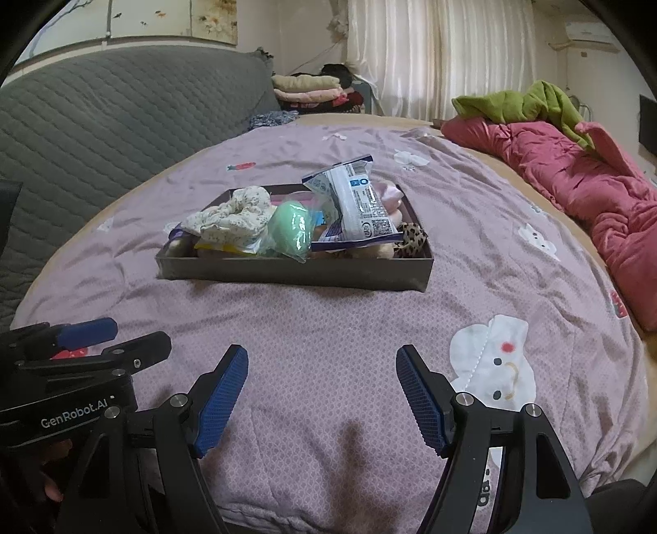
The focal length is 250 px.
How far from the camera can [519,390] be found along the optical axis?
144 millimetres

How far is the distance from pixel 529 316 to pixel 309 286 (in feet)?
0.760

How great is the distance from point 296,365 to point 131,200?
0.612 metres

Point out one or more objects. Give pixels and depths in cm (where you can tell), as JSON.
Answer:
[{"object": "clear bag", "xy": [292, 230]}, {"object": "green garment", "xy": [521, 103]}, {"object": "leopard-print scrunchie", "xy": [410, 242], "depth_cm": 23.9}, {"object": "white-and-blue plastic packet", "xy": [361, 201], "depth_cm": 20.6}]

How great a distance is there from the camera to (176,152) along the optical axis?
74.1 centimetres

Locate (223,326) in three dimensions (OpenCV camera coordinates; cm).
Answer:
(-9.3, 4.1, 21.8)

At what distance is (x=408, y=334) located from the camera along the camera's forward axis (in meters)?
0.201

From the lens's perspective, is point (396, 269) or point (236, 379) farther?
point (396, 269)

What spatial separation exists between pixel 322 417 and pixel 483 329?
156 millimetres

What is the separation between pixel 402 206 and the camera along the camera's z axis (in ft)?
1.141

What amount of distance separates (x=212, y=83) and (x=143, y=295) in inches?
46.23

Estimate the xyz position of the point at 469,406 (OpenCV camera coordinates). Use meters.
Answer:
(0.048, 0.041, 0.066)

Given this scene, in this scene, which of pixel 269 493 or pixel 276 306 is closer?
pixel 269 493

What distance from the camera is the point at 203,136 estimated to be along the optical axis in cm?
86.6

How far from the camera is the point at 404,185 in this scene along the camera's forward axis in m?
0.426

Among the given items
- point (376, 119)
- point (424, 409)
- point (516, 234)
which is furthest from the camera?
point (376, 119)

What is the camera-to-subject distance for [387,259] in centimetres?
21.6

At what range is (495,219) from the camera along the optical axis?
344 millimetres
